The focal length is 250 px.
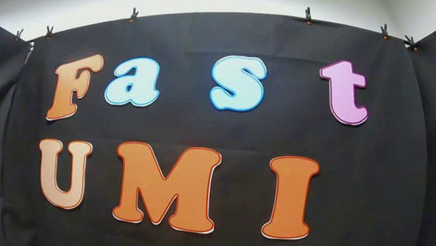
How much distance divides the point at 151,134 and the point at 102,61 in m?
0.44

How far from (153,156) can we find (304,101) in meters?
0.53

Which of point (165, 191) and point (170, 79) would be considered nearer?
point (165, 191)

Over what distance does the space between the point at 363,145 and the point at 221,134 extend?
1.542 feet

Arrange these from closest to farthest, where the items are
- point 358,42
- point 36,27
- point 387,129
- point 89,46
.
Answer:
point 387,129
point 358,42
point 89,46
point 36,27

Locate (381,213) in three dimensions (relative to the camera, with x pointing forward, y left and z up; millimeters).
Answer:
(648, -544, -309)

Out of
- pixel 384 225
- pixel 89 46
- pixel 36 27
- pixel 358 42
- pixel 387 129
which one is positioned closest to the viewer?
pixel 384 225

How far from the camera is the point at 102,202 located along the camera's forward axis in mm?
756

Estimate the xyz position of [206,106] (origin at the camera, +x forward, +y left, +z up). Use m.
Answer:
(0.817, 0.038, 0.064)

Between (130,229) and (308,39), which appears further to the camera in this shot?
(308,39)

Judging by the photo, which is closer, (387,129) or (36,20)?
(387,129)

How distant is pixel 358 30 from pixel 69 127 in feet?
4.07

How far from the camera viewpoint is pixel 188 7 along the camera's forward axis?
108.3cm

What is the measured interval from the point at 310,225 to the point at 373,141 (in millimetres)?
378

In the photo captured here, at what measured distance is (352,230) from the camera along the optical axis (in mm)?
643

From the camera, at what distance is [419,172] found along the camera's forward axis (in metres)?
0.68

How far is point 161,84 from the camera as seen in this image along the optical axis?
86.1cm

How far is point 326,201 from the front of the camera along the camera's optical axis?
2.242ft

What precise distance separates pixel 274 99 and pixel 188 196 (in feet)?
1.45

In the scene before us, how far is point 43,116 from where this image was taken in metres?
0.89

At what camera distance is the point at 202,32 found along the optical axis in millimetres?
921

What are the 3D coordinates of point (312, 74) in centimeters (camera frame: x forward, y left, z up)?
(81.9, -32.1, 20.3)

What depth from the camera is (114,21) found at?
3.303ft
